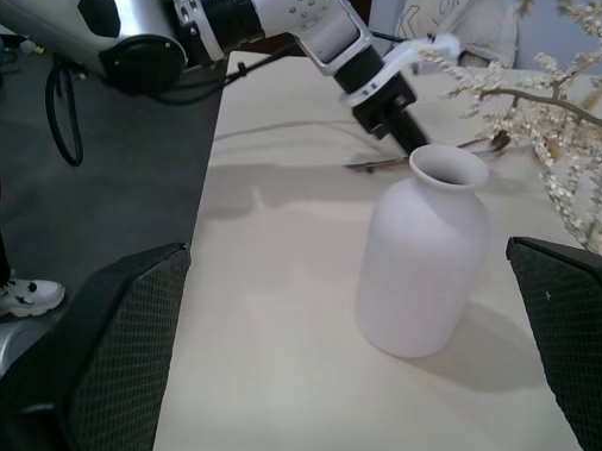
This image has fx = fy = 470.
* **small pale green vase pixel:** No small pale green vase visible.
